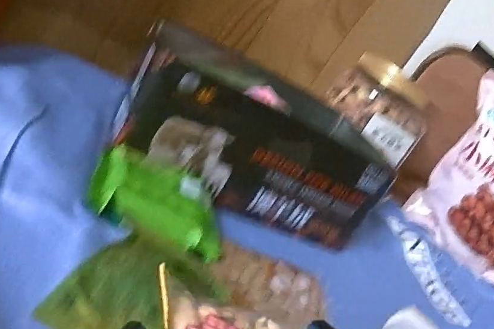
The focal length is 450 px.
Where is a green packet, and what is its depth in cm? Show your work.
Pixel: (161, 201)
Opposite edges: (94, 173), (216, 225)
Size in pixels = √((216 - 94)² + (225 - 173)²) = 133 px
Physical size ≈ 7.6 cm
Depth = focal length · physical size / size in pixels = 450 · 7.6 / 133 = 25.7 cm
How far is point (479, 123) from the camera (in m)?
0.496
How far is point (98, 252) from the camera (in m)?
0.203
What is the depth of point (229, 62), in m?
0.358
